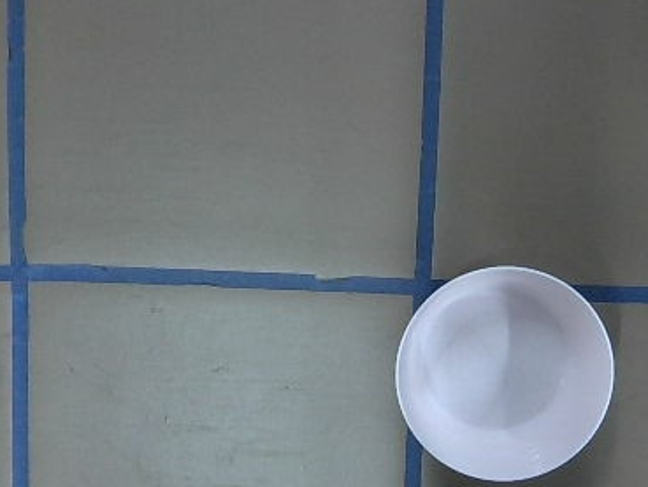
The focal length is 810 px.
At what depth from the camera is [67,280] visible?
0.50 metres

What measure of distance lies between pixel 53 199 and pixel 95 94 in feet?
0.22

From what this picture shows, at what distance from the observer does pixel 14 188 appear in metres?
0.49

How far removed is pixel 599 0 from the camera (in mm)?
461

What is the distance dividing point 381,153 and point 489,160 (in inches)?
2.45

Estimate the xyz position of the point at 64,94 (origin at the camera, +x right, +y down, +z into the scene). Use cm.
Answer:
(-14.9, -8.6, 49.0)

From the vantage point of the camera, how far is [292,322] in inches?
19.12

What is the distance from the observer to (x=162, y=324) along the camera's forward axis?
0.49 m

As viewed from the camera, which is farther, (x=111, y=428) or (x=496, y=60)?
(x=111, y=428)

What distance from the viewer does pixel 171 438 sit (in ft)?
1.63

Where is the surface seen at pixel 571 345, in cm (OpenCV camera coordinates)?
(14.2, 5.8, 45.6)

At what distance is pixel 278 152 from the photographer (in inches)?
18.94

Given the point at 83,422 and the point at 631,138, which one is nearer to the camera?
the point at 631,138

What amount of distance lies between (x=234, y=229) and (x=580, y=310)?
0.20 m

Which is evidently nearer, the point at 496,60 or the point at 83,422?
the point at 496,60

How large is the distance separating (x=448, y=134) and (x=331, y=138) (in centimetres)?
6.8

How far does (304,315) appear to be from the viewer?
48.5 centimetres

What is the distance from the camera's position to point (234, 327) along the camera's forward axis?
489 mm

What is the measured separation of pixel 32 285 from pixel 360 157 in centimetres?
20.9

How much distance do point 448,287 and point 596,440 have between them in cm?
13.9

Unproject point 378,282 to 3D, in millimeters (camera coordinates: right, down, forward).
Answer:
(32, 23, 480)
